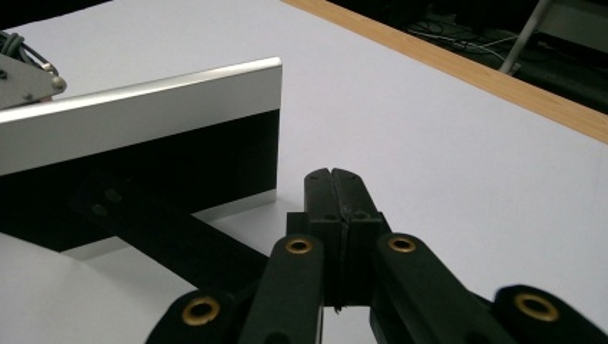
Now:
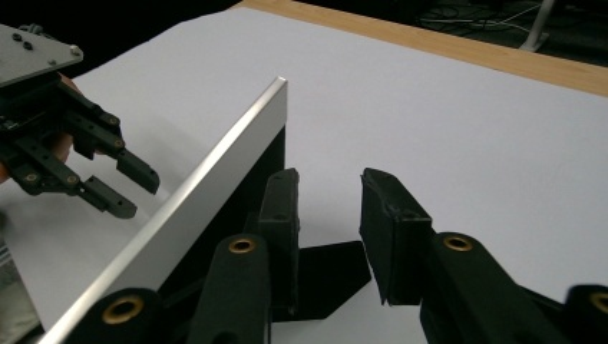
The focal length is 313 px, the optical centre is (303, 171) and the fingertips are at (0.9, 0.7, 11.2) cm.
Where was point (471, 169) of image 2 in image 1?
[444, 182]
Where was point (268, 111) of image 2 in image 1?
[248, 80]
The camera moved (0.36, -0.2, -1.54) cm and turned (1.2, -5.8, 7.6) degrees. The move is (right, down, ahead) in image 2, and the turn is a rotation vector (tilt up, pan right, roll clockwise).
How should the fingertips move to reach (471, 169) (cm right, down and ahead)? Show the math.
In image 1: (444, 182)
Lens distortion: small
With the camera's turn undone = (444, 182) rotated by (-1.2, 5.8, -7.6) degrees = (485, 167)
Parallax in x = 485 − 471 = 14 px
Pixels from centre = 485 − 303 = 182 px
Depth = (focal length × move right − pixels from centre × move ahead) ÷ parallax = (313 × 0.36 − 182 × (-1.54)) ÷ 14 = (112.68 − (-280.28)) ÷ 14 = 392.96 ÷ 14 = 28.1 cm
Right of the camera = (x − centre x) × depth ÷ focal length = (471 − 303) × 28.1 ÷ 313 = 15.1 cm
Down from the camera = (y − centre y) × depth ÷ focal length = (169 − 171) × 28.1 ÷ 313 = -0.2 cm
From the fingertips = (right, down, depth) − fingertips = (15.1, -0.2, 28.1) − (0.9, 0.7, 11.2) = (14.2, -0.9, 16.9) cm
Between the fingers? no
